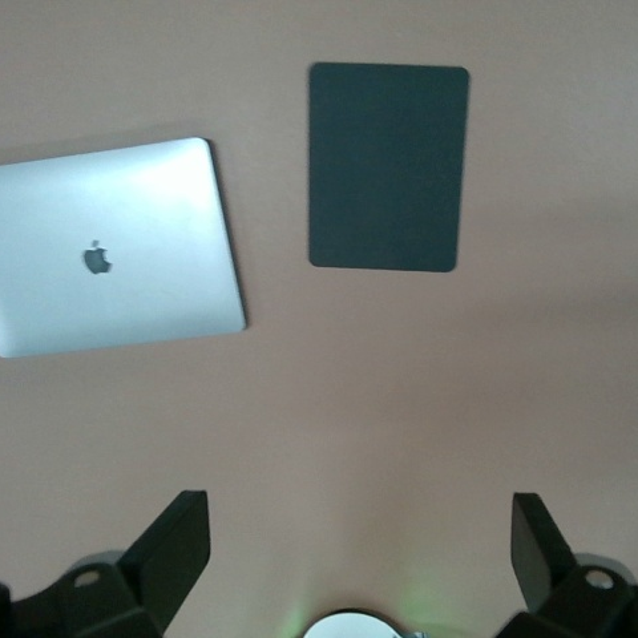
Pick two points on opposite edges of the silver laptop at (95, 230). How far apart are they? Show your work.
Physical span ~ 21.3 cm
Endpoints: (84, 154), (112, 345)
Span in pixels = sqrt((112 - 84)**2 + (345 - 154)**2) = 193 px
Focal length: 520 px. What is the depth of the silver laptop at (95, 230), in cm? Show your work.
Depth = focal length * physical span / span in pixels = 520 * 21.3 / 193 = 57.4 cm
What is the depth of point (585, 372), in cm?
60.0
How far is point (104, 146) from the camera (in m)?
0.54
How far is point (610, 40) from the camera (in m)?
0.50
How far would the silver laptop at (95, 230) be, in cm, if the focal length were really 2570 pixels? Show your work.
Depth = focal length * physical span / span in pixels = 2570 * 21.3 / 193 = 283.6 cm
